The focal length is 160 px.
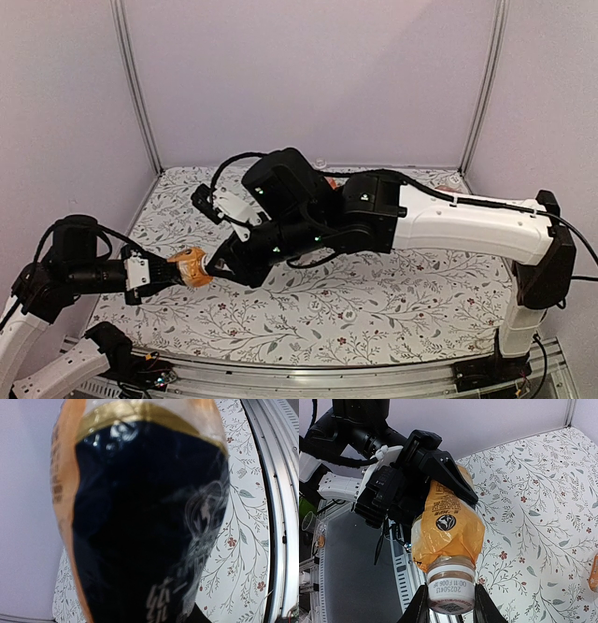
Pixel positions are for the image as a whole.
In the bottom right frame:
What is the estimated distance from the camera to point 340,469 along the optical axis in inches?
19.09

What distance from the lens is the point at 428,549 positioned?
0.324 feet

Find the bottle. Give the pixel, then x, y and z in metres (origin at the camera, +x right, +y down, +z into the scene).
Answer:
(448, 525), at (0.000, 0.009, 0.099)

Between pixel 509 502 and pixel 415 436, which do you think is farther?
pixel 509 502

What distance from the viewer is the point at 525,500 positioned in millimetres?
394

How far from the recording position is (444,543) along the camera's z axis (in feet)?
0.310

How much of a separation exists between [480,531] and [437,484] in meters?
0.076

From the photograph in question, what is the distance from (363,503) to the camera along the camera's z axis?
99 mm

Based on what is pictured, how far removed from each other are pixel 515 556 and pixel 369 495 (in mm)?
332

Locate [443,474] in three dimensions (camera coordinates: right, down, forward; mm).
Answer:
(-6, -37, 160)

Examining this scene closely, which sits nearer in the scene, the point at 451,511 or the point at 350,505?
the point at 451,511

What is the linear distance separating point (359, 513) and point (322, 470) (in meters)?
0.367

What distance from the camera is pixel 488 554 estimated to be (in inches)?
13.88

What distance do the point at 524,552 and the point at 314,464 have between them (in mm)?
492

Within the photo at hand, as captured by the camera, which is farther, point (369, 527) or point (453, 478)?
point (369, 527)

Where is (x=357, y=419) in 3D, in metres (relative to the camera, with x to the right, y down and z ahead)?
(-0.108, -0.107, 0.145)

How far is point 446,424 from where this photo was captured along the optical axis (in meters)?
0.462

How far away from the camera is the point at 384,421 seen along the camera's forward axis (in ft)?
0.550
